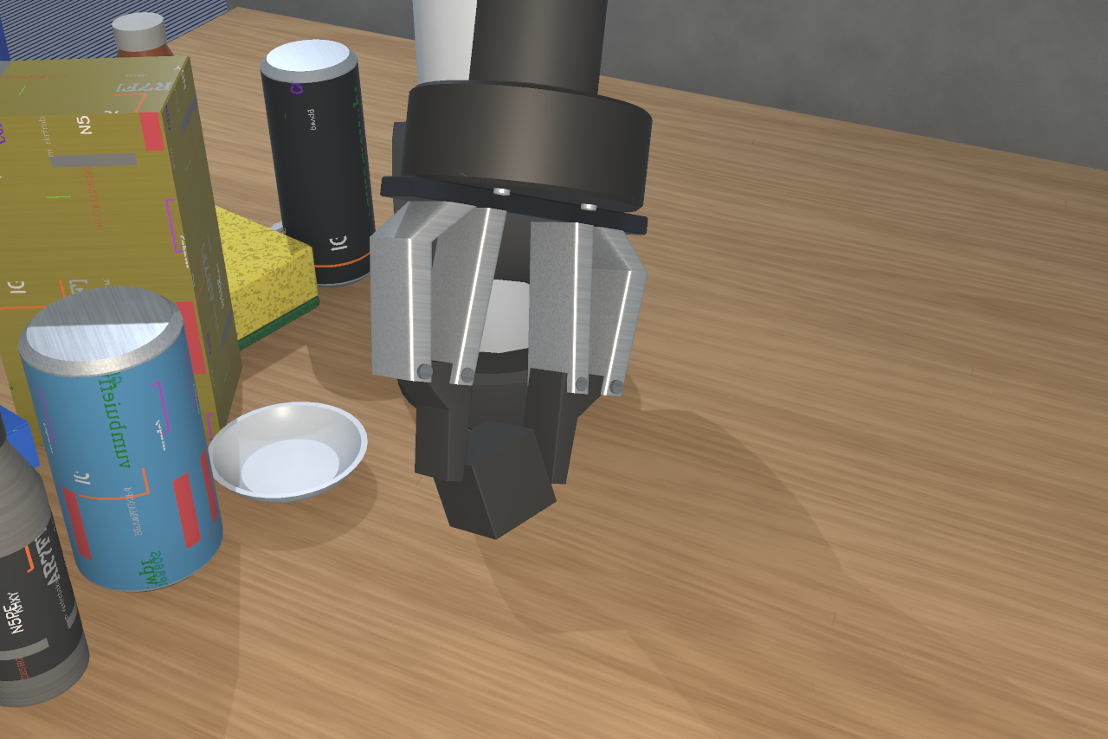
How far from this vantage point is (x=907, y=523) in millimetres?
689

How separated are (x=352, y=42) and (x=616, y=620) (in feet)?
2.257

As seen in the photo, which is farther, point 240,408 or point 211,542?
point 240,408

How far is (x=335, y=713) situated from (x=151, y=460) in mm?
130

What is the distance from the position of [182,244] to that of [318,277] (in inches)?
7.10

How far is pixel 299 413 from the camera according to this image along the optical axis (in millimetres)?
752

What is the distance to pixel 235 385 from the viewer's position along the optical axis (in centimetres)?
79.0

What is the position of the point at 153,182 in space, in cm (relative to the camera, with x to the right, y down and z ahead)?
(-17.9, -8.4, 67.6)

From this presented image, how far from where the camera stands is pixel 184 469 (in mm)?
641

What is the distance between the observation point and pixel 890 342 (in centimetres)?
81.5

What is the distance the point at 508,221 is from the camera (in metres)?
0.704

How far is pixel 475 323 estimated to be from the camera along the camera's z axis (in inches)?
17.61

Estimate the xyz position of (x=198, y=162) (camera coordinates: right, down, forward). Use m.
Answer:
(-0.170, -0.099, 0.724)

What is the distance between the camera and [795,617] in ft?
2.101

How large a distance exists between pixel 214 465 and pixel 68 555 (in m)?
0.077

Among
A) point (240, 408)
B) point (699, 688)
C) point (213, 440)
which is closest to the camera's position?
point (699, 688)

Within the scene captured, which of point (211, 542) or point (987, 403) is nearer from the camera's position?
point (211, 542)

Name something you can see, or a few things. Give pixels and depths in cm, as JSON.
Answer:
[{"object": "box", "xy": [112, 207], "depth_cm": 68.3}]
